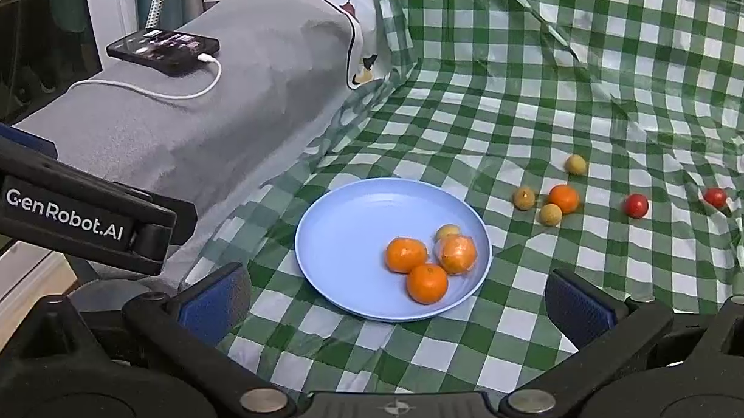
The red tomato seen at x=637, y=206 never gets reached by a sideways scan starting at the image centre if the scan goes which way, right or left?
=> left
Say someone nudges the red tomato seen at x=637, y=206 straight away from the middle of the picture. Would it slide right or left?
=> right
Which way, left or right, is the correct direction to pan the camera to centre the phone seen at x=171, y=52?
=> left
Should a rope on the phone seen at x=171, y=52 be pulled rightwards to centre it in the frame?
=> yes
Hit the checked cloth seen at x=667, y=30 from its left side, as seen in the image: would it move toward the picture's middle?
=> no
